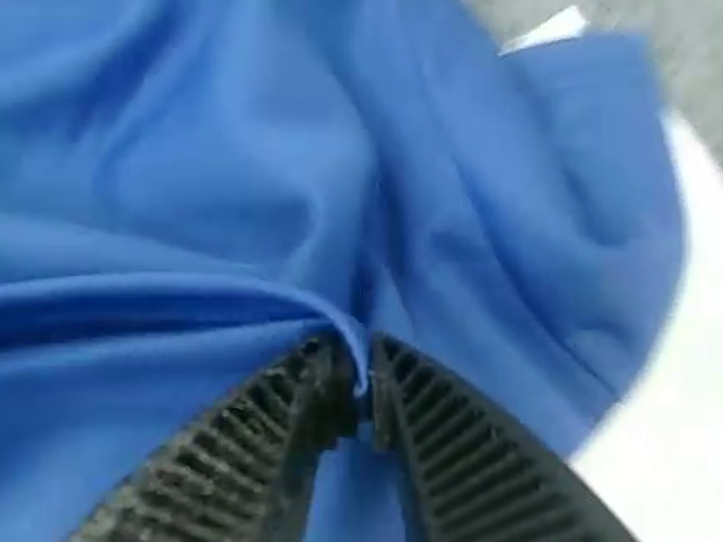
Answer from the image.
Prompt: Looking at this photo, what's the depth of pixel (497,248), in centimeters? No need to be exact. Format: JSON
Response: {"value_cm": 17}

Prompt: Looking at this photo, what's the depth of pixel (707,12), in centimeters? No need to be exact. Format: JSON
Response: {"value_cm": 21}

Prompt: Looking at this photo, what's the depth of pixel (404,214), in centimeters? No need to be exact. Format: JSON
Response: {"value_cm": 17}

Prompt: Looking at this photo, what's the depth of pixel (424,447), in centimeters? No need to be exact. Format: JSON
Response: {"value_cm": 10}

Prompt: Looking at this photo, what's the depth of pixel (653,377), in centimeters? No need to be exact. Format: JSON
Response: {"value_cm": 20}

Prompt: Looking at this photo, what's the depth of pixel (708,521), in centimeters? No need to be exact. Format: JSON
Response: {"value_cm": 19}

